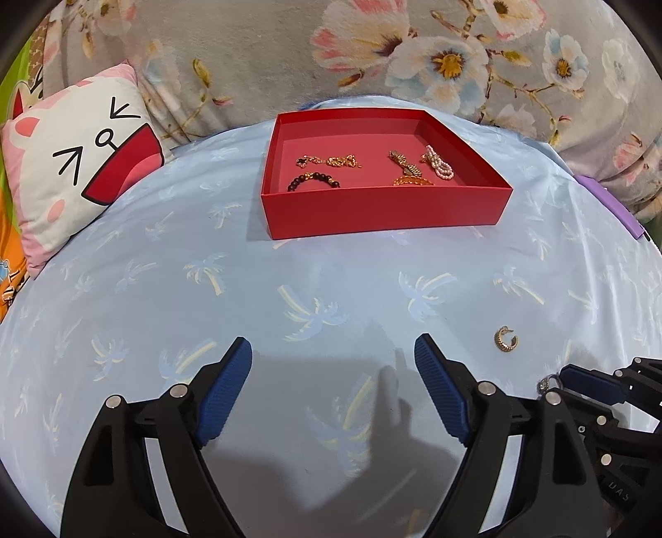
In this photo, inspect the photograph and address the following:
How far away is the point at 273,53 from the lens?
13.14 inches

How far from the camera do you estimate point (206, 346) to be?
0.147 metres

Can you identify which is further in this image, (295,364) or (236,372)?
(295,364)

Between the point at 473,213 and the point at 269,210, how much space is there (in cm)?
19.4

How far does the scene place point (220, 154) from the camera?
1.177ft

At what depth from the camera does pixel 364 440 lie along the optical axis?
107 mm

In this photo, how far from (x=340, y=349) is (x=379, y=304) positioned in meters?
0.043

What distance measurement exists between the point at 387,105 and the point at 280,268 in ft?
1.331

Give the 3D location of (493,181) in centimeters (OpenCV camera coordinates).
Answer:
(18.0, -9.6, 23.0)

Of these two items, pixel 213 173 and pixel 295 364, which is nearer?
pixel 295 364

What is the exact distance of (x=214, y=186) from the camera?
0.311m

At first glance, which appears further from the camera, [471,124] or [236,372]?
[471,124]

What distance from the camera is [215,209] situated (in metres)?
0.270

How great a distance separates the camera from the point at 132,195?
315 millimetres

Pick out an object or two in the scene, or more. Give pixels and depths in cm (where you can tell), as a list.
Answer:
- floral blanket (414, 54)
- cat-face pillow (79, 166)
- dark bead bracelet (313, 180)
- red tray (385, 209): 21.0 cm
- gold hoop earring (505, 338)

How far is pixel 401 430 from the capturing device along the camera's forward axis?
110mm

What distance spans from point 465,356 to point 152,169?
0.524 m

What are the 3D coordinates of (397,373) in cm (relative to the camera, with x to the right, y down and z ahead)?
(3.8, 6.0, 13.4)
